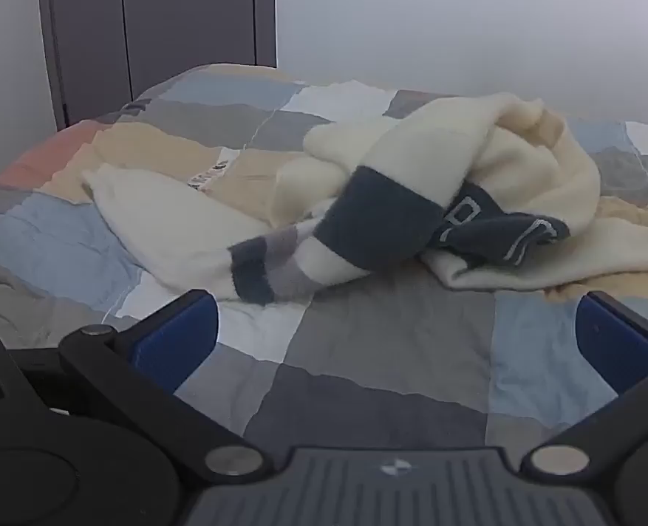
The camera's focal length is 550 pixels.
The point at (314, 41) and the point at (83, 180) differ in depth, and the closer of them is the point at (83, 180).
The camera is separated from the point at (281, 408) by 457 millimeters.
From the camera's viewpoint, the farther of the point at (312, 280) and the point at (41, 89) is the point at (41, 89).
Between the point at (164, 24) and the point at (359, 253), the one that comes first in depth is the point at (359, 253).
